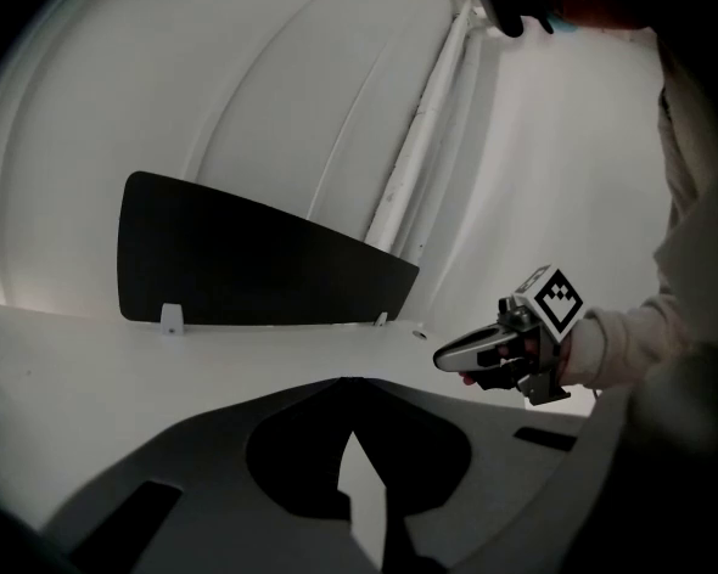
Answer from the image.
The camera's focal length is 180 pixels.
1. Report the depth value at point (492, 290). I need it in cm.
78.2 centimeters
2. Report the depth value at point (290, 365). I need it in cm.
31.7 centimeters
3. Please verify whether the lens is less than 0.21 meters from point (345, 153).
no
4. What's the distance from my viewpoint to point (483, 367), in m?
0.183 meters
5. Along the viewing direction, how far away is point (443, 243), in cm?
90.0 centimeters
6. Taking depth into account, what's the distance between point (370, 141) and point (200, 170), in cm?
47.3 centimeters
